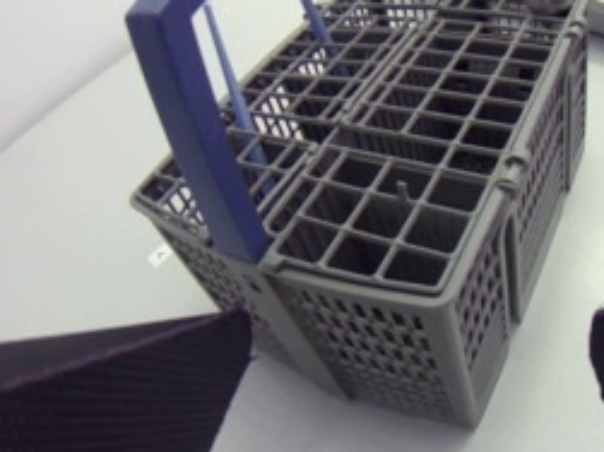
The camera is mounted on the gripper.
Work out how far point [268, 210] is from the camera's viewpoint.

0.20 m

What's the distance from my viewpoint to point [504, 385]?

0.24 m

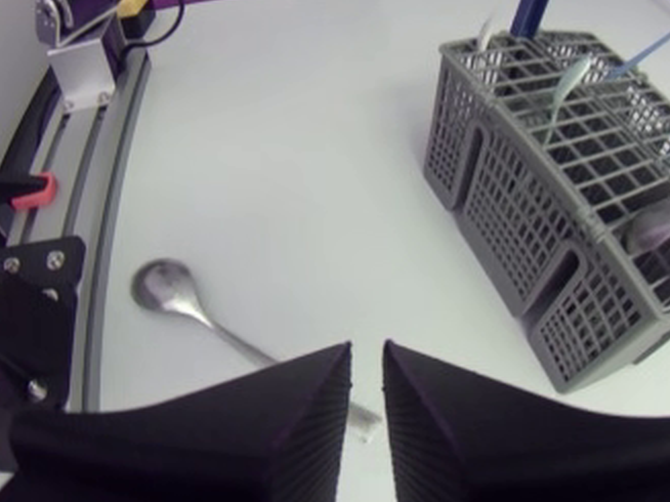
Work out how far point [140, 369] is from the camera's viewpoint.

0.28 m

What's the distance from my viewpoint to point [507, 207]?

0.27 m

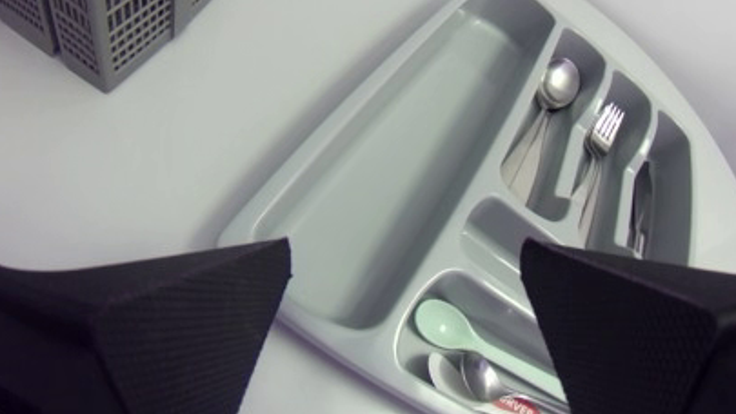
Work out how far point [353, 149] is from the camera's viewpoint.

0.26 m

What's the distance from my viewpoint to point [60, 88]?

0.21 m

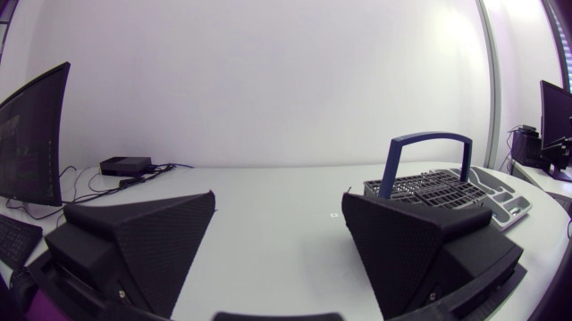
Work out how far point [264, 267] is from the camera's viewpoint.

0.28 m

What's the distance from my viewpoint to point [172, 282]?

0.06 m

